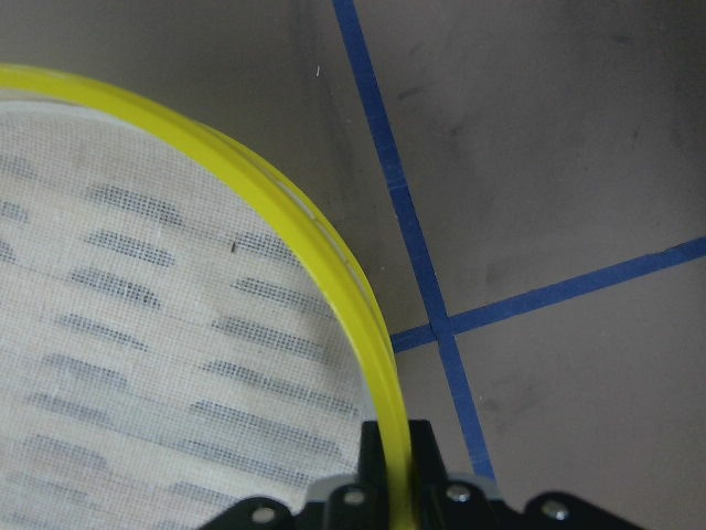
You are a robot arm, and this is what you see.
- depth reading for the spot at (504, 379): 26.8 centimeters.
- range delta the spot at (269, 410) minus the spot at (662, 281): -8.5 centimeters.
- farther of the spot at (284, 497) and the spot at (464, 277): The spot at (464, 277).
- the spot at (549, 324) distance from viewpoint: 26.6 centimeters.
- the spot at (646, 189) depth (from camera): 26.3 centimeters.
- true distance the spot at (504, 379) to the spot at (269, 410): 13.9 centimeters.
